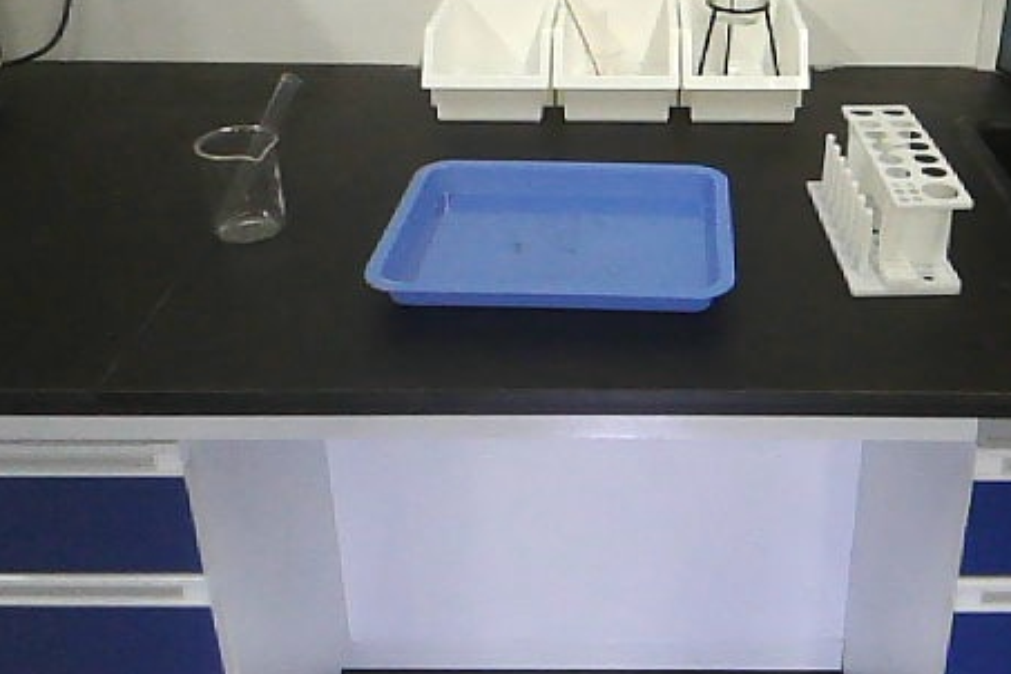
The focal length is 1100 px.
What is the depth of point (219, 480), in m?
1.01
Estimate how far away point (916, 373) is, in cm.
91.0
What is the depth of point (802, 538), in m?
1.48
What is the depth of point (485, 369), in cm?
91.1
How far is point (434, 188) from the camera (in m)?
1.17
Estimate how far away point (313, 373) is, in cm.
91.6
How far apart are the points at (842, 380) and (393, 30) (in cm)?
90.9
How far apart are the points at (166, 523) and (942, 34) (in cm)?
114.1
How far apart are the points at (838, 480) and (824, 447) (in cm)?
6.1
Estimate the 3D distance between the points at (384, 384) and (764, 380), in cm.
32.0
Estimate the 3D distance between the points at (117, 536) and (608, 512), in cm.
62.3
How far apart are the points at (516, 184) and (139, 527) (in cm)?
49.5
